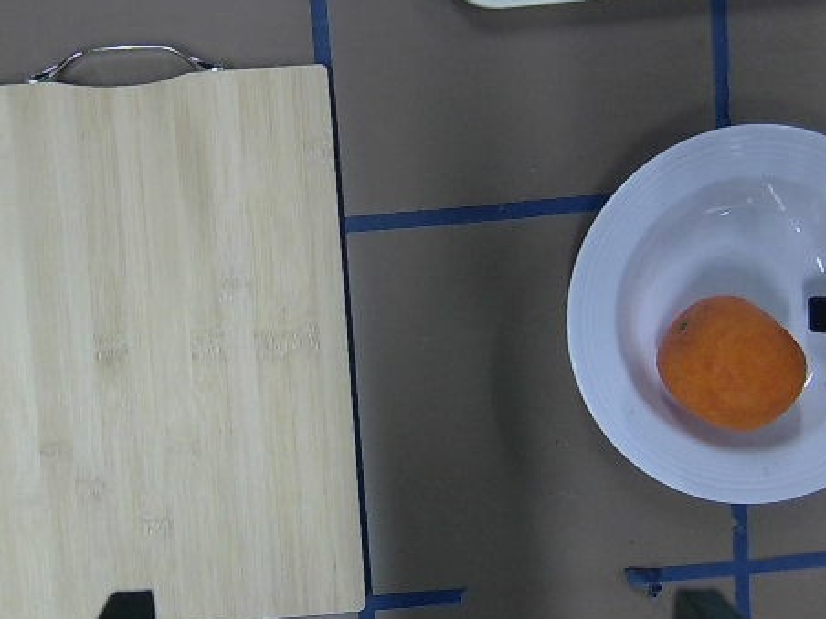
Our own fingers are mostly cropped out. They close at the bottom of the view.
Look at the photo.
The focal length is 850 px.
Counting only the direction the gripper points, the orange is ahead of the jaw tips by 0.306 m.
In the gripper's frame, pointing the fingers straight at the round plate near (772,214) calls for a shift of 0.247 m right and 0.076 m up.
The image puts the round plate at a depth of 0.509 m.
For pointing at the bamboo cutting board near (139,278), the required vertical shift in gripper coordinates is up.
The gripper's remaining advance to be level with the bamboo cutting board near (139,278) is 0.353 m.
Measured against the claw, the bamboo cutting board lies left.
